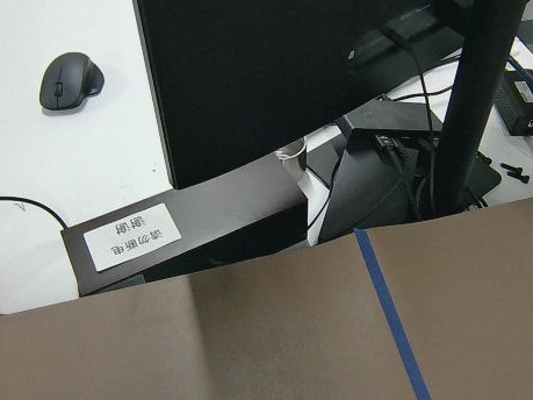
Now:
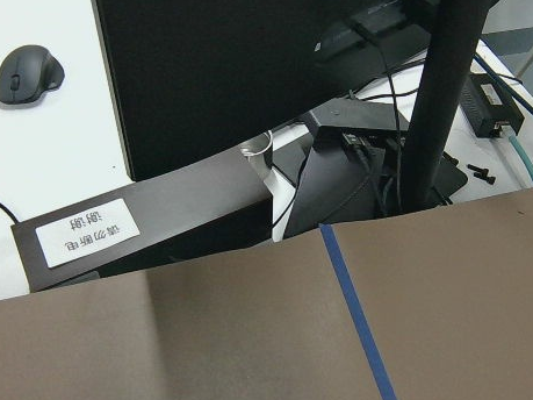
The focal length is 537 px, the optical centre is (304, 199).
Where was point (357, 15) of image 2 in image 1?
[390, 22]
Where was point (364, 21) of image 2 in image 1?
[397, 27]
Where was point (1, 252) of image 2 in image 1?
[51, 255]
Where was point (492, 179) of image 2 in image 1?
[527, 178]
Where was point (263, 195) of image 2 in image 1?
[298, 200]
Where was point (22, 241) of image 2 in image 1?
[71, 245]
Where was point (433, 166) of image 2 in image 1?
[467, 167]
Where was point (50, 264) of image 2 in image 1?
[98, 268]
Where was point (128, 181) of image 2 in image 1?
[169, 187]
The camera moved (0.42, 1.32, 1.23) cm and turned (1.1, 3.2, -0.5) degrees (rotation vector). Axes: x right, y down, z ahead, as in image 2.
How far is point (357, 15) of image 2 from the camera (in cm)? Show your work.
In image 1: (390, 22)
Lens distortion: small
Without the rotation = (390, 22) rotated by (-1.1, -3.2, 0.5) degrees = (361, 35)
Shift in y = 35 − 15 = 20 px
Pixels from centre = 35 − 199 = -164 px
Depth = (focal length × move down − pixels from centre × move ahead) / shift = (537 × 1.32 − (-164) × 1.23) / 20 = (708.84 − (-201.72)) / 20 = 910.56 / 20 = 45.5 cm
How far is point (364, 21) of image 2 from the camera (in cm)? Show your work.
In image 1: (397, 27)
Lens distortion: small
Without the rotation = (397, 27) rotated by (-1.1, -3.2, 0.5) degrees = (367, 40)
Shift in y = 40 − 21 = 19 px
Pixels from centre = 40 − 199 = -159 px
Depth = (focal length × move down − pixels from centre × move ahead) / shift = (537 × 1.32 − (-159) × 1.23) / 19 = (708.84 − (-195.57)) / 19 = 904.41 / 19 = 47.6 cm
